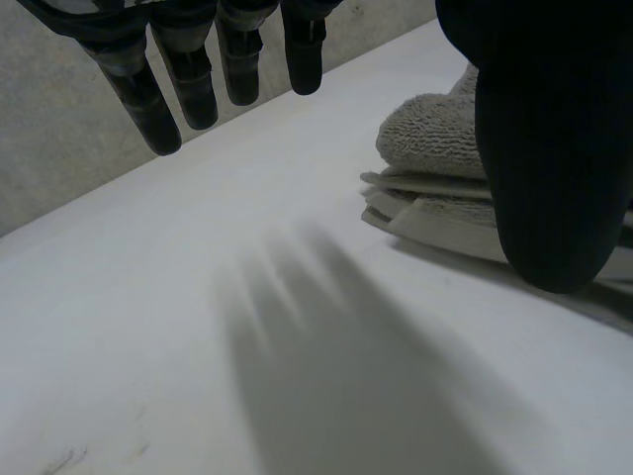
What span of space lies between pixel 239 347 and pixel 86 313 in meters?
0.174

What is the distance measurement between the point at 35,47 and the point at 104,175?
0.207m

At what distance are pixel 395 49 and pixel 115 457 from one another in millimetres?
691

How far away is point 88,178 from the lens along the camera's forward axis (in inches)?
26.26

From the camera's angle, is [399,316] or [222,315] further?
[222,315]

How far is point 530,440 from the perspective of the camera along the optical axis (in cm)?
13.3

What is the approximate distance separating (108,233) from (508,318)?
1.419 ft

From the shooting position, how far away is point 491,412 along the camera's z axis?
14.5cm

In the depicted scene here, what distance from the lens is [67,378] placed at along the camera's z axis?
256 millimetres

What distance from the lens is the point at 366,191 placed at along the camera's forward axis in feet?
1.015

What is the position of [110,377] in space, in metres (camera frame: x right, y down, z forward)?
(-0.130, 0.086, 0.241)

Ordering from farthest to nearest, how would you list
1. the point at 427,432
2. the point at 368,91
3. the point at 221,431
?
the point at 368,91
the point at 221,431
the point at 427,432

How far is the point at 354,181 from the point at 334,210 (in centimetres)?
4.1

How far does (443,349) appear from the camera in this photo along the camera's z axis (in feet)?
0.570

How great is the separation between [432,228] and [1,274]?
539 millimetres

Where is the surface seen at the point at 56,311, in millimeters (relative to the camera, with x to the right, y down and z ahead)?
(-229, 62, 338)

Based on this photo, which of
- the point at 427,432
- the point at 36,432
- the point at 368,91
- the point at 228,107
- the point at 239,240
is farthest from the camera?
the point at 228,107

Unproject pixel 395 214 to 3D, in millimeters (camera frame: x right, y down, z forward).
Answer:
(48, -16, 239)

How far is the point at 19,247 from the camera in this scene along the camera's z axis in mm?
550

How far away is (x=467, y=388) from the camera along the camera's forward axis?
0.512ft

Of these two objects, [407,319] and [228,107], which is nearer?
[407,319]

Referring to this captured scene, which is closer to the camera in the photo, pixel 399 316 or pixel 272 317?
pixel 399 316

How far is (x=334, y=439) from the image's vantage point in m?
0.158
